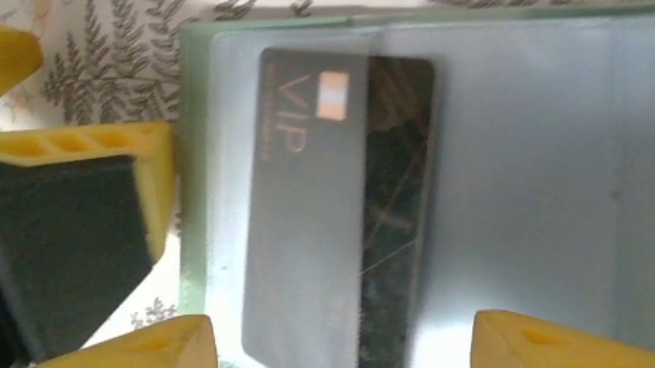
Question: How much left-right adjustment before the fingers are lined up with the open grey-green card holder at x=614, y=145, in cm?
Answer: Probably 5.4 cm to the right.

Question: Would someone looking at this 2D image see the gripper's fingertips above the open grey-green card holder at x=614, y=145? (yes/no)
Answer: No.

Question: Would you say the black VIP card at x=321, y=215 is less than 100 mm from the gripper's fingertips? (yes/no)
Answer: yes

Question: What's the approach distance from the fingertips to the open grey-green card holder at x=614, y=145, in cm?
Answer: About 2.7 cm along the axis.

